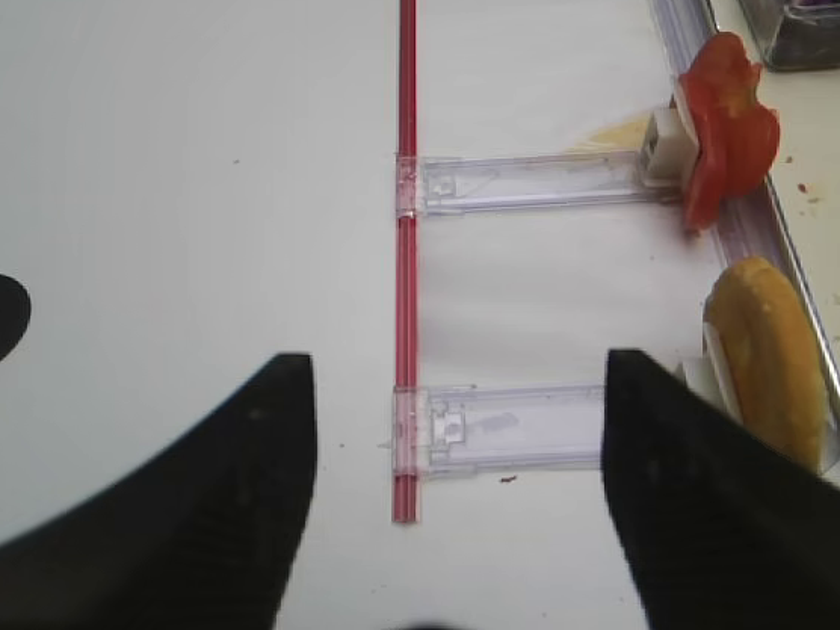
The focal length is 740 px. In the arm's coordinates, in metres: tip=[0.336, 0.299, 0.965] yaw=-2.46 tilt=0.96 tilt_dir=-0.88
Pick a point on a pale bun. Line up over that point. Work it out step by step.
Pale bun: at (771, 375)
Going straight down, the gripper lands at: (460, 592)
Gap right in the picture ≈ 0.107 m
Gap up in the picture ≈ 0.055 m
Picture right, in the arm's axes = (cos(yaw), sin(yaw)) = (cos(-2.46), sin(-2.46)) = (-0.777, -0.630)
Picture up, in the arm's axes = (-sin(yaw), cos(yaw)) = (0.630, -0.777)
Move = gap right × picture right + gap up × picture up = 0.107 × (-0.777, -0.630) + 0.055 × (0.630, -0.777) = (-0.048, -0.110) m
Goal = tip + move = (0.336, 0.299) + (-0.048, -0.110) = (0.288, 0.189) m
Length of the move = √((-0.048)² + (-0.110)²) = 0.120 m
Lined up to begin with (within 0.02 m)? 0.120 ≥ 0.02, so no
